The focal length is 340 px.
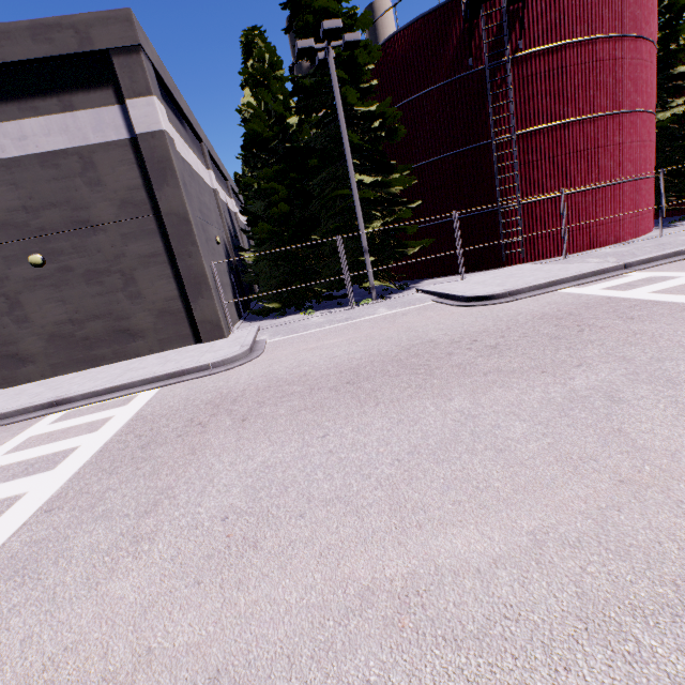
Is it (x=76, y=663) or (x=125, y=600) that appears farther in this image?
(x=125, y=600)

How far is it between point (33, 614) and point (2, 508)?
9.33ft

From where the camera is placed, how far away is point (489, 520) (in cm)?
299

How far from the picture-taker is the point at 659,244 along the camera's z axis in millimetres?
14789

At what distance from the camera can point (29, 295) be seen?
12281mm

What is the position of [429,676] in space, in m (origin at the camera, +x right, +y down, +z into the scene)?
(0.51, 1.97, 2.02)

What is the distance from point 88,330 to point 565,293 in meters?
16.4

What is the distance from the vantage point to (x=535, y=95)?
15586mm

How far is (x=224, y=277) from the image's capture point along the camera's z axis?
17.1 meters

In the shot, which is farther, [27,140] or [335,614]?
[27,140]

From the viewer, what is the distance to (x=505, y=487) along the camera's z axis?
3.33 meters

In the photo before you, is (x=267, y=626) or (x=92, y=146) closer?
(x=267, y=626)

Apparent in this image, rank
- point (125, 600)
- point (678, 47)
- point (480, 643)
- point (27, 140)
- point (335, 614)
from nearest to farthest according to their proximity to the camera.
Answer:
point (480, 643) < point (335, 614) < point (125, 600) < point (27, 140) < point (678, 47)

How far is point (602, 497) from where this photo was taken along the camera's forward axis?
9.80 feet

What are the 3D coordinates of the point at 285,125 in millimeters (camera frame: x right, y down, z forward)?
(-2868, -10857, 17156)

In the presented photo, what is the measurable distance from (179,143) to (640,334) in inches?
661

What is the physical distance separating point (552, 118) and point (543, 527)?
63.4 ft

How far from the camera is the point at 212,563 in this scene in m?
3.17

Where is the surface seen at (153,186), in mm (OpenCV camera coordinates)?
(-6610, -5449, 11984)

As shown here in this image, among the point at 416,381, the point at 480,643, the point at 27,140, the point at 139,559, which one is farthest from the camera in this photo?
the point at 27,140

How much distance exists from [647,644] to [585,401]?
304cm

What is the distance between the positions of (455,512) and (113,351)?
14045 mm

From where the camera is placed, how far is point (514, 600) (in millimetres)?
2326
